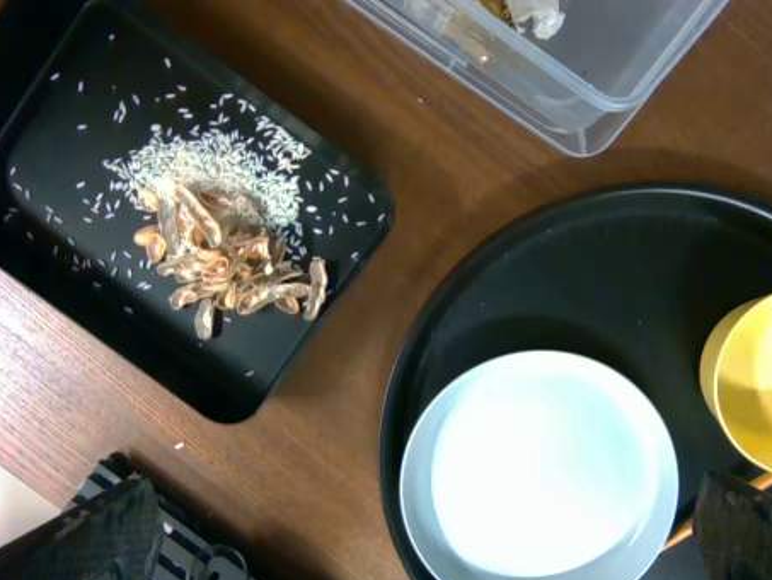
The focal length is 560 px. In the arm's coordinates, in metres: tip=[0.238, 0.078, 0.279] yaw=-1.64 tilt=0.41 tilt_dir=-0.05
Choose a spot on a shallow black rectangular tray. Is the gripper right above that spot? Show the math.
Shallow black rectangular tray: at (5, 156)
Going straight down, the gripper lands at: (435, 337)
Gap right in the picture ~ -0.298 m
Gap up in the picture ~ 0.121 m
Picture right, in the arm's axes = (cos(yaw), sin(yaw)) = (cos(-1.64), sin(-1.64)) = (-0.069, -0.998)
Picture up, in the arm's axes = (-sin(yaw), cos(yaw)) = (0.998, -0.069)
Move = gap right * picture right + gap up * picture up = -0.298 * (-0.069, -0.998) + 0.121 * (0.998, -0.069) = (0.141, 0.289) m
Goal = tip + move = (0.238, 0.078) + (0.141, 0.289) = (0.379, 0.367) m
Length of the move = sqrt(0.141**2 + 0.289**2) = 0.322 m
Lined up (within 0.02 m)? 0.322 >= 0.02, so no
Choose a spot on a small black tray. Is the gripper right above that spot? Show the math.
Small black tray: at (607, 280)
Going straight down, the gripper lands at: (435, 337)
Gap right in the picture ~ 0.118 m
Gap up in the picture ~ 0.041 m
Picture right, in the arm's axes = (cos(yaw), sin(yaw)) = (cos(-1.64), sin(-1.64)) = (-0.069, -0.998)
Picture up, in the arm's axes = (-sin(yaw), cos(yaw)) = (0.998, -0.069)
Move = gap right * picture right + gap up * picture up = 0.118 * (-0.069, -0.998) + 0.041 * (0.998, -0.069) = (0.033, -0.121) m
Goal = tip + move = (0.238, 0.078) + (0.033, -0.121) = (0.271, -0.043) m
Length of the move = sqrt(0.033**2 + (-0.121)**2) = 0.125 m
Lined up (within 0.02 m)? 0.125 >= 0.02, so no
